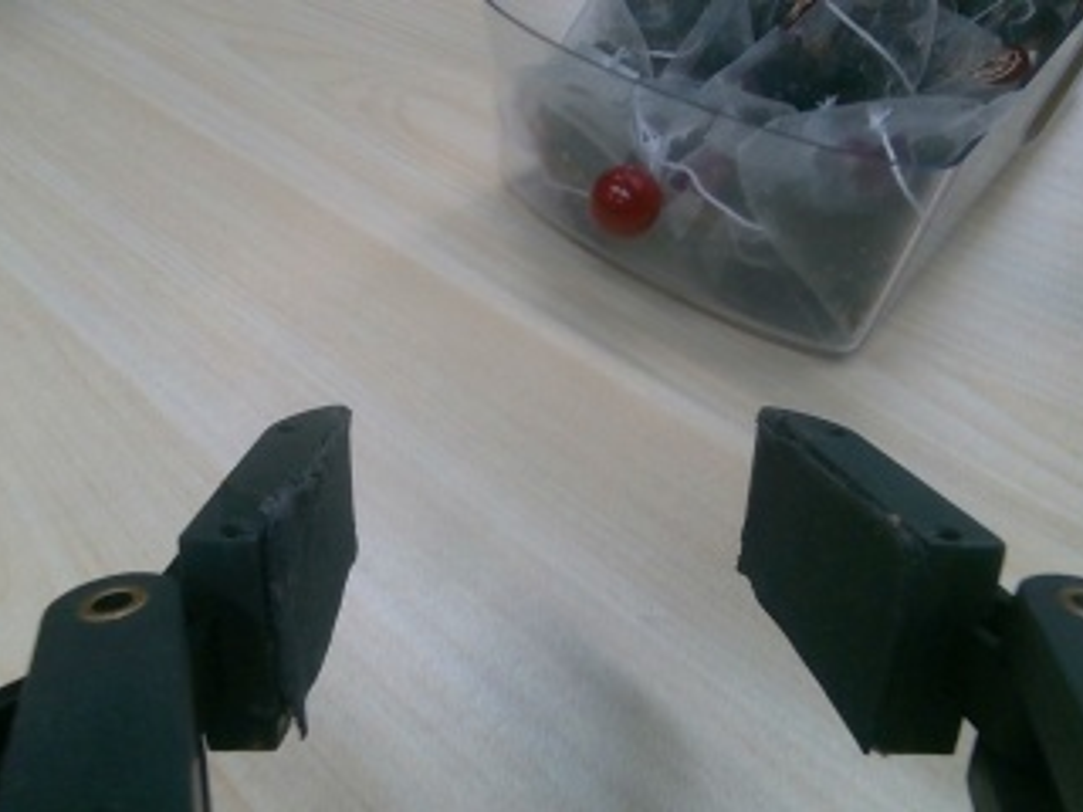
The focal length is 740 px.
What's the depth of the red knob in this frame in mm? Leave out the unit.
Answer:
172
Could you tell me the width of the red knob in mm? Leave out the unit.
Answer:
16
